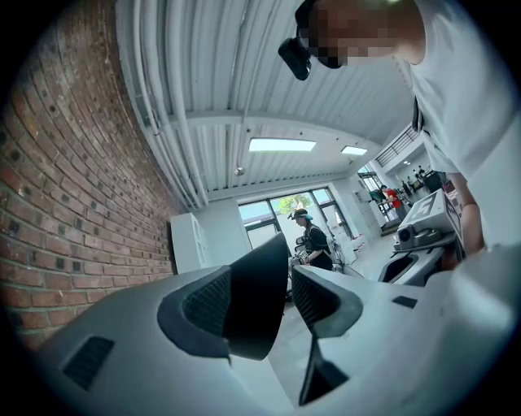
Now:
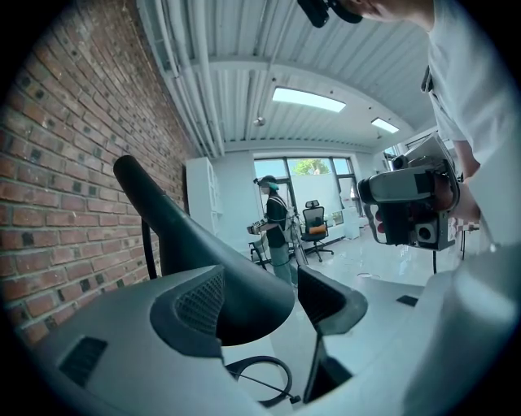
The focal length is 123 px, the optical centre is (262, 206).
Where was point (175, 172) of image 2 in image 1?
[160, 231]
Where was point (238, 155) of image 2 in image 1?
[222, 203]
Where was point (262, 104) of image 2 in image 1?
[240, 155]
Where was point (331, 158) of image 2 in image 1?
[311, 191]
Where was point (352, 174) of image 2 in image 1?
[333, 201]
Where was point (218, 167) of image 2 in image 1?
[203, 218]
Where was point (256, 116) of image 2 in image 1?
[236, 166]
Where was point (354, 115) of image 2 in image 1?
[324, 149]
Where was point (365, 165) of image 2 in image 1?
[344, 189]
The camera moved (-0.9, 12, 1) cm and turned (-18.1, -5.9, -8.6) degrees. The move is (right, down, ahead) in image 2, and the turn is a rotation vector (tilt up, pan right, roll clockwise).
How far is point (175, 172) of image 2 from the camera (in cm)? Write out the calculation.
Match in image 1: (160, 231)
Lens distortion: too large to triangulate
Estimated depth ~ 110.9 cm
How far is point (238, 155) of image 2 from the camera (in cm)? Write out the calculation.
Match in image 1: (222, 203)
Lens distortion: small
Corrected for the turn = (222, 203) rotated by (18.1, 5.9, 8.6) degrees = (237, 158)
Shift in y = 158 - 155 = 3 px, too small to triangulate
Estimated depth ~ 272.8 cm
